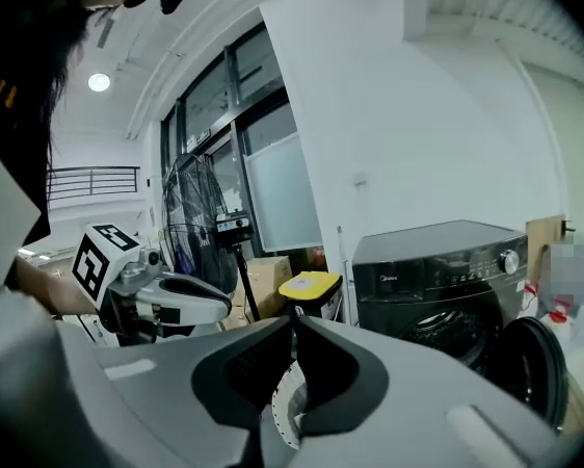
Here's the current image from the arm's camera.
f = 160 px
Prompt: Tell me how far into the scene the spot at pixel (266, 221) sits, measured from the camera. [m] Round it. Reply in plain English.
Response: Depth: 1.8 m.

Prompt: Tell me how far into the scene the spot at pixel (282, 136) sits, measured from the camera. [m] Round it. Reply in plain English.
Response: Depth: 1.6 m.

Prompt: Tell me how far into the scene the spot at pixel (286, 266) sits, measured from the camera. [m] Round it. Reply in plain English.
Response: Depth: 1.5 m.

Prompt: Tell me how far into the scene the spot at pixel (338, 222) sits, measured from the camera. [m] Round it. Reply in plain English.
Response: Depth: 1.1 m.

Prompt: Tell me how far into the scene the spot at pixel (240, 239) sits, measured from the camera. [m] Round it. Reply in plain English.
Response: Depth: 0.7 m.

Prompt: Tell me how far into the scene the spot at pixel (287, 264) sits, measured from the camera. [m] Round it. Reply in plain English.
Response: Depth: 1.5 m.

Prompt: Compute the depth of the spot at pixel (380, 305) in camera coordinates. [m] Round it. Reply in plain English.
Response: About 0.4 m.

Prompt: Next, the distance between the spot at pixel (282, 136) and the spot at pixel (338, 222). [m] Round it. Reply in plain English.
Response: Looks like 1.2 m.

